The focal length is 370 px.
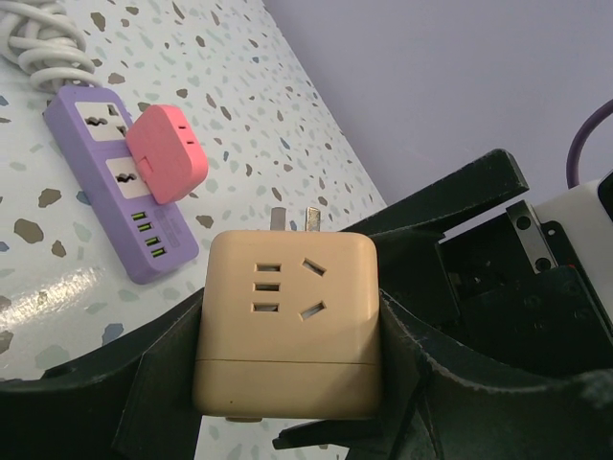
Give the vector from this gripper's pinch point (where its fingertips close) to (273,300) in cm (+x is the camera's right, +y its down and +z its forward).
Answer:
(-0.4, -0.4, -3.4)

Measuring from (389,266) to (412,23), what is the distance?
23.93 inches

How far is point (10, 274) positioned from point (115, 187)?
86 millimetres

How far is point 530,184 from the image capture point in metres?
0.641

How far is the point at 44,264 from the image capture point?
0.248 meters

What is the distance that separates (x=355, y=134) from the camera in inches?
29.06

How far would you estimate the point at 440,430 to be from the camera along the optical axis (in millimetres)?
67

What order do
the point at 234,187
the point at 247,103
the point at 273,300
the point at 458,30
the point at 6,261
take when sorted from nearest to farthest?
the point at 273,300
the point at 6,261
the point at 234,187
the point at 247,103
the point at 458,30

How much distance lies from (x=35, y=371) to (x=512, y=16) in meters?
0.725

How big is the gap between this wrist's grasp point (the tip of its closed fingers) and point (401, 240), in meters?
0.054

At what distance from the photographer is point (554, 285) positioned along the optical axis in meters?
0.145

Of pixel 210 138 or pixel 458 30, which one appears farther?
pixel 458 30

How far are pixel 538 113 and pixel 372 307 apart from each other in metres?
0.637

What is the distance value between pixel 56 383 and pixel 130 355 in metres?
0.022

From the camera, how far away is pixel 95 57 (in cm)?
35.1

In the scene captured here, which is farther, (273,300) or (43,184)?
(43,184)

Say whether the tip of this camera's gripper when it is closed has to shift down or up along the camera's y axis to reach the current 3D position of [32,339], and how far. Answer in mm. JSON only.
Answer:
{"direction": "down", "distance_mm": 41}

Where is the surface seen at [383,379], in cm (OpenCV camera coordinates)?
(2.1, 4.4, 11.3)

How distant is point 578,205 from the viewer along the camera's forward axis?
0.499 feet

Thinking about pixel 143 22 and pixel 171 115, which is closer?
pixel 171 115

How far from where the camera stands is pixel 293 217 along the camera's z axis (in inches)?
19.06

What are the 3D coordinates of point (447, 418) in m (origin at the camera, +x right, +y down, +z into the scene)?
(0.023, 0.031, 0.063)

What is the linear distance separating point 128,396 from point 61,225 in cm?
24.0

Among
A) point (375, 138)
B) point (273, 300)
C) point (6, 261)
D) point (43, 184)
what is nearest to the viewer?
point (273, 300)

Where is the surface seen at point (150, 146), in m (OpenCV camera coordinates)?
(-0.122, -0.065, 0.280)

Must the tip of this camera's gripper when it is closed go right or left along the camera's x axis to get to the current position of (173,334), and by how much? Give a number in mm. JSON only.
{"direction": "left", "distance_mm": 29}

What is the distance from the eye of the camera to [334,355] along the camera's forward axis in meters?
0.107
